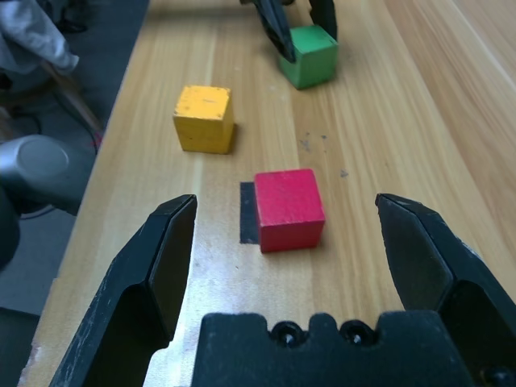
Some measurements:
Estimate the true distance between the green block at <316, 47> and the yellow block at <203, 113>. 5.0 in.
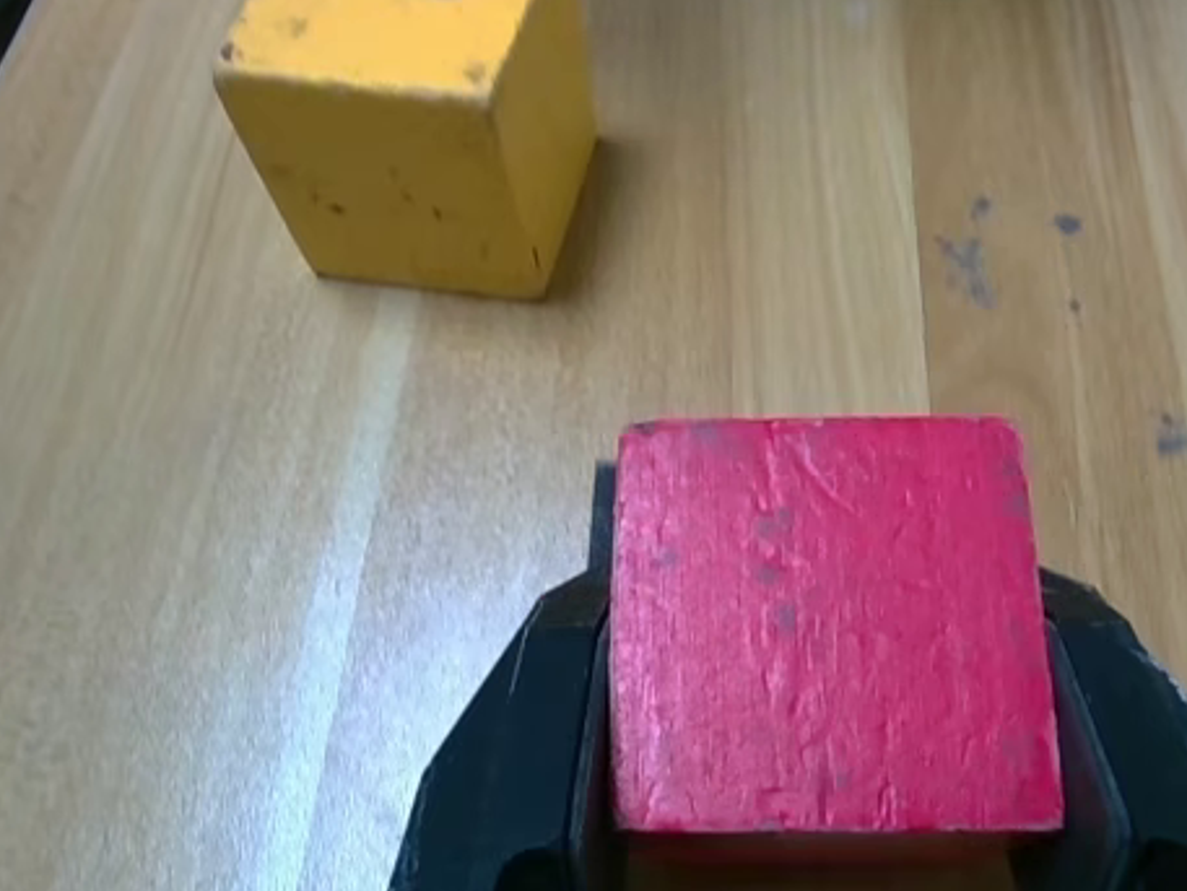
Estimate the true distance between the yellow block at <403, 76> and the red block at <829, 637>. 3.8 in.
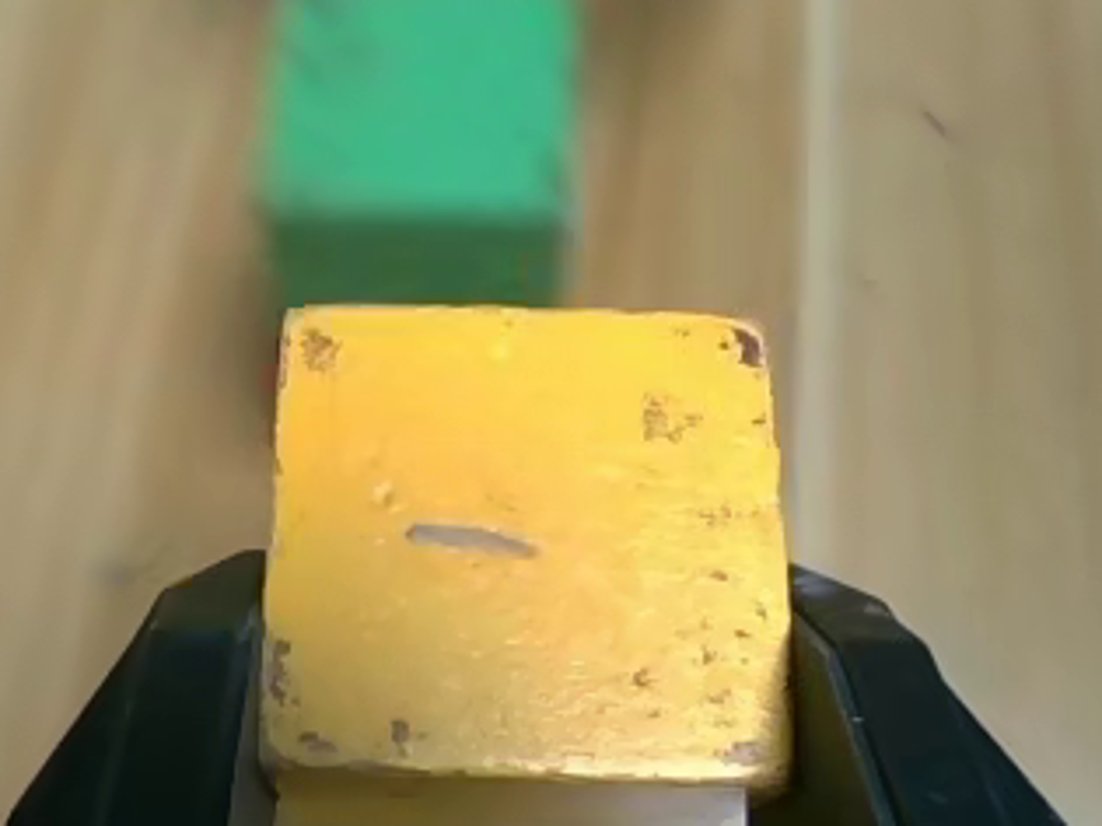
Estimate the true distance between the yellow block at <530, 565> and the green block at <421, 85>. 3.5 in.
